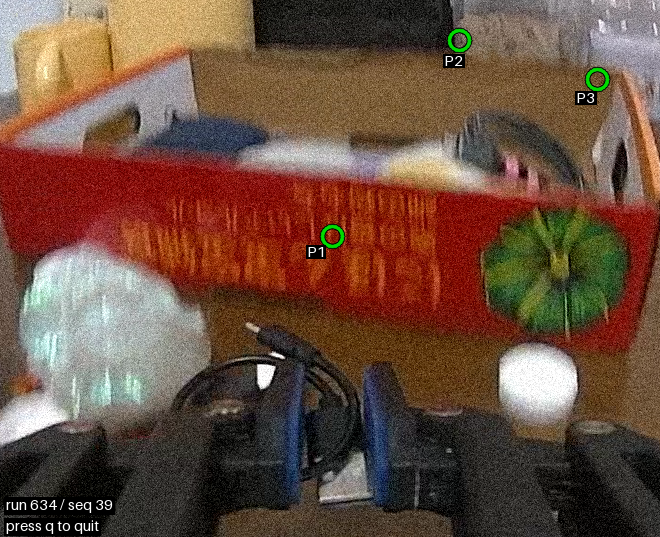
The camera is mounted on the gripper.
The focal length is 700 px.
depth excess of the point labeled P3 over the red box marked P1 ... 139 millimeters
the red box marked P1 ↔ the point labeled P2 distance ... 394 millimeters
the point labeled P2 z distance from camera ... 609 millimeters
